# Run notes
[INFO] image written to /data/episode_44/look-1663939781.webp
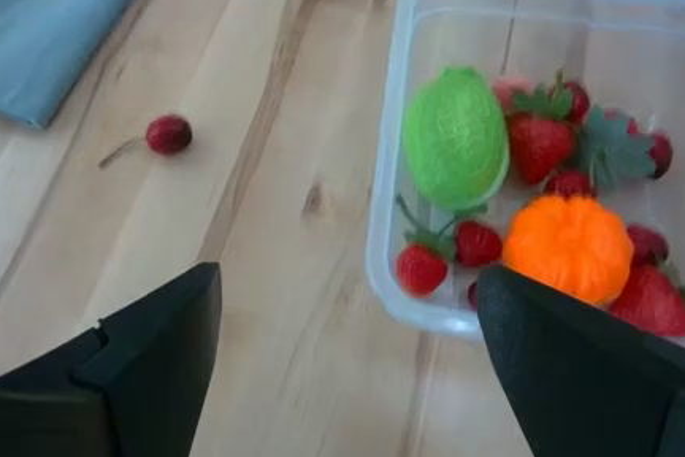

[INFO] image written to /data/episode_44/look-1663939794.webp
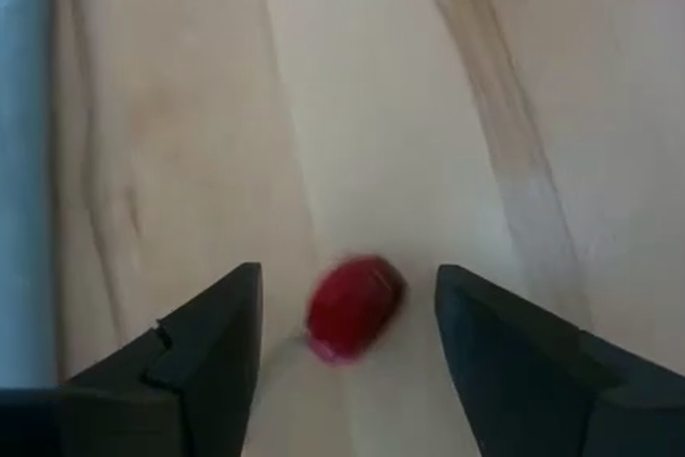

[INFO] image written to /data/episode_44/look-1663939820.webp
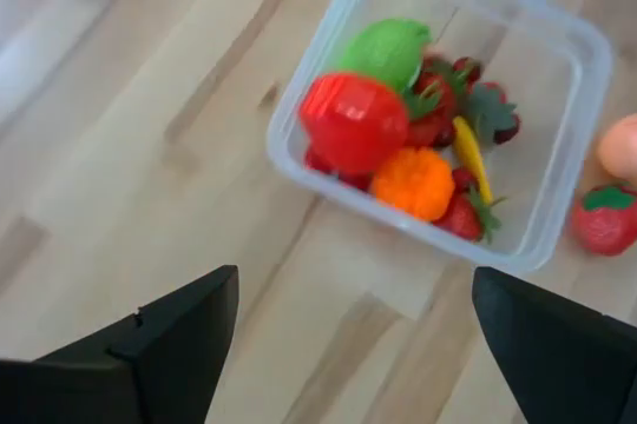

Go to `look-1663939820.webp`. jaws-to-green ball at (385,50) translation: Right by 29 mm, then up by 73 mm, then forward by 168 mm
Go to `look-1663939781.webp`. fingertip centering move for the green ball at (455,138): Right by 57 mm, then up by 2 mm
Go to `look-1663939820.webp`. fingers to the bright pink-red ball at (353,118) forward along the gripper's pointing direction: 120 mm
